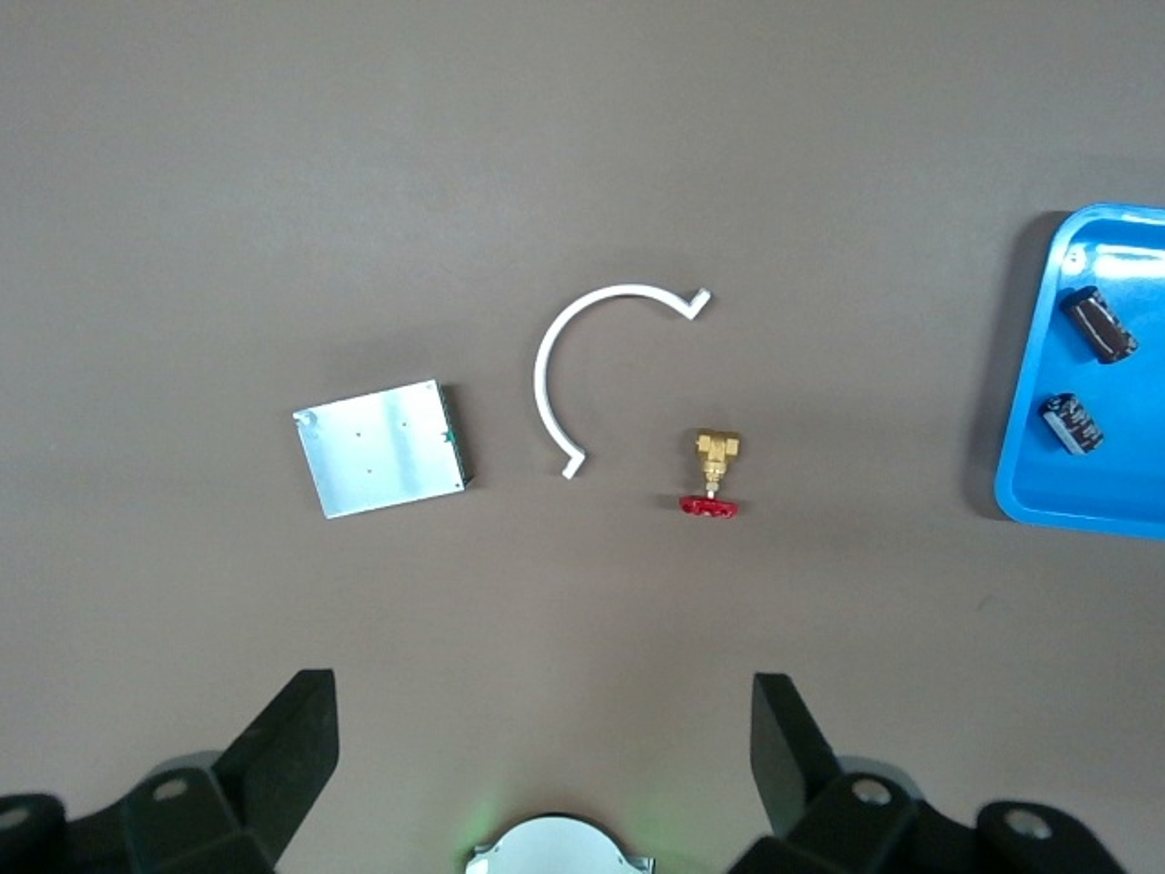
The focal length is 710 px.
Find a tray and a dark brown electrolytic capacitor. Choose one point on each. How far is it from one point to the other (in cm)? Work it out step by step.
Tray: pixel (1105, 490), depth ≈ 62.2 cm
Dark brown electrolytic capacitor: pixel (1085, 304), depth ≈ 57.0 cm
Gap across the image ≈ 16.4 cm
Depth gap = 62.2 - 57.0 = 5.2 cm
Straight-line distance = √(gap across the image² + depth gap²) = √(16.4² + 5.2²) = 17.2 cm
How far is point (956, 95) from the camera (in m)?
0.563
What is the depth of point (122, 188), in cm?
60.9
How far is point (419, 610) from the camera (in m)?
0.679
